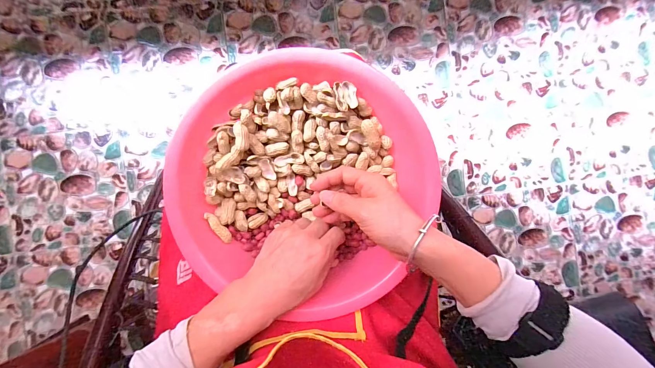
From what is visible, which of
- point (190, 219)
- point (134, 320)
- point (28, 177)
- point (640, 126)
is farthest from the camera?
point (640, 126)

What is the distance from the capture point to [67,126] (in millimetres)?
761

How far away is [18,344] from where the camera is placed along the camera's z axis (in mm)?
743

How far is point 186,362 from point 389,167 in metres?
0.27

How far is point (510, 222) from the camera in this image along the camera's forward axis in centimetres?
82.2

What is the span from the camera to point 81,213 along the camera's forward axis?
0.76 meters

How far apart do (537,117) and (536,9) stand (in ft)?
0.98

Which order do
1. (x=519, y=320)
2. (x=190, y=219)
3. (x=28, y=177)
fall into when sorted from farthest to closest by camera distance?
(x=28, y=177), (x=190, y=219), (x=519, y=320)

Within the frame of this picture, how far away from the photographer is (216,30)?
0.78 m

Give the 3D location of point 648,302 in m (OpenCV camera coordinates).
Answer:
(0.953, 0.352, 0.864)

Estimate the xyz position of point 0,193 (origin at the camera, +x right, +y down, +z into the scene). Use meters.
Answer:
(-0.844, 0.024, 0.751)

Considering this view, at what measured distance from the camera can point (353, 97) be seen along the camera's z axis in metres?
0.30

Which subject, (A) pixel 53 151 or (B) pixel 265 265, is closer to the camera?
(B) pixel 265 265

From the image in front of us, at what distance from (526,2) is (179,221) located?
101.5 centimetres

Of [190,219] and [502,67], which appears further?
[502,67]

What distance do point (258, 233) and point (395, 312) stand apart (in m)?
0.18

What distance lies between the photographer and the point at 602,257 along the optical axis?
84.6 centimetres

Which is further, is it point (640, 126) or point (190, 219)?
point (640, 126)

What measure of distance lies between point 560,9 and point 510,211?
57.7 centimetres

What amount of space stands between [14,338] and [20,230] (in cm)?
27.3

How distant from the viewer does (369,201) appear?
0.27 m

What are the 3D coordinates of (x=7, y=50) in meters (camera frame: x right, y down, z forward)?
(-0.836, -0.350, 0.760)

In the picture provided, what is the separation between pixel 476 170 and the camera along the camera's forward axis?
0.81 meters
